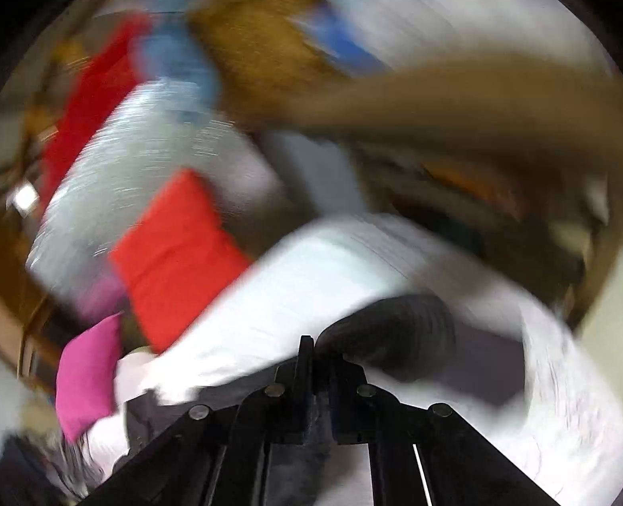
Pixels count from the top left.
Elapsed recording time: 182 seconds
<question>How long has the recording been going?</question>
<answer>182 seconds</answer>
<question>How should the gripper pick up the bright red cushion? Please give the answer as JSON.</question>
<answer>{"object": "red cushion", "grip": "pinch a corner or edge of the fabric", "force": "gentle but firm", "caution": "lift slowly so it does not drag nearby items"}</answer>
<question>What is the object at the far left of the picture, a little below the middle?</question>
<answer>It is a pink cushion.</answer>
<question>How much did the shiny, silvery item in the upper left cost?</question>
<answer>I can't tell its price from the photo.</answer>
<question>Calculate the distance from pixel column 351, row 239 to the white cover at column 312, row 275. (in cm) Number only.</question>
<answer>9.5</answer>
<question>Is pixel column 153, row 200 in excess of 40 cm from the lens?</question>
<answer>Yep.</answer>
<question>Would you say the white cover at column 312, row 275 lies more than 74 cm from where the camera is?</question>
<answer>Nope.</answer>
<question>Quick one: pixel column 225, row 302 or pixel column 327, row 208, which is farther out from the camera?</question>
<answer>pixel column 327, row 208</answer>
